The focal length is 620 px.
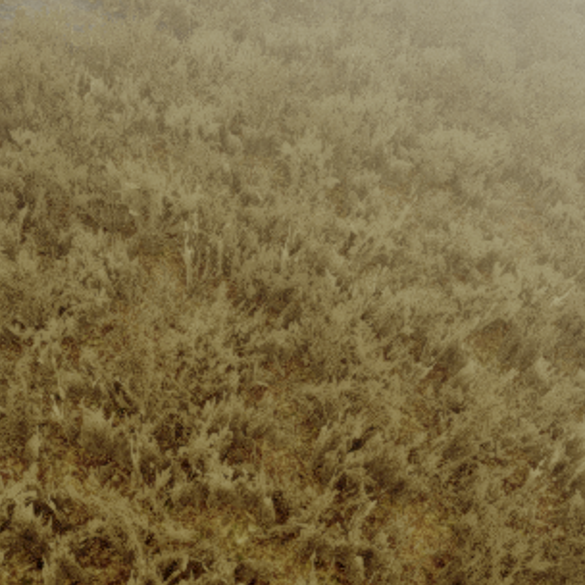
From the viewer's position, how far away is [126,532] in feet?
8.77

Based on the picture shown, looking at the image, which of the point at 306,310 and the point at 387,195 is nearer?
the point at 306,310

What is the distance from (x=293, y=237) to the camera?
4220 mm

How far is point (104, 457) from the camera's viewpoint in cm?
333

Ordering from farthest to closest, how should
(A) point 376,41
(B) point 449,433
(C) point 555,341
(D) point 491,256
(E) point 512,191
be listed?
(A) point 376,41 > (E) point 512,191 > (D) point 491,256 > (C) point 555,341 > (B) point 449,433

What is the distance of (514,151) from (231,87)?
2984 millimetres

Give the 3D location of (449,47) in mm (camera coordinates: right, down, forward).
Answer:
(1907, -2948, 8080)

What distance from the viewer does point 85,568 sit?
2.64 metres

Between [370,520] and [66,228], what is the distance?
9.33 feet

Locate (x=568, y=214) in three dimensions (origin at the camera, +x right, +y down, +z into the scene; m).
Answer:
(2.49, -0.67, 5.81)

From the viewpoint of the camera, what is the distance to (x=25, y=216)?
14.1 feet

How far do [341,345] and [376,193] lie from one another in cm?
183

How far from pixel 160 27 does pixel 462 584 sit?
6.14 m

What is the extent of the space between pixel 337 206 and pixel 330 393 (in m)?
2.49

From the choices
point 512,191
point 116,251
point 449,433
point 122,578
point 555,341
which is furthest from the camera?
point 512,191

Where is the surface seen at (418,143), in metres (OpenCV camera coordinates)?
(1.20, -1.39, 6.21)

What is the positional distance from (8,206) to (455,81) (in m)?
4.66

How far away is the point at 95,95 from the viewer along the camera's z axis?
5087 millimetres

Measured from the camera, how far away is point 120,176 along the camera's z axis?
417cm

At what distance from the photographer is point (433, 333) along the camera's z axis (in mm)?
4153

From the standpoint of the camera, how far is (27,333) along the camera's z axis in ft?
11.2

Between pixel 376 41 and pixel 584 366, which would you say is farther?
pixel 376 41
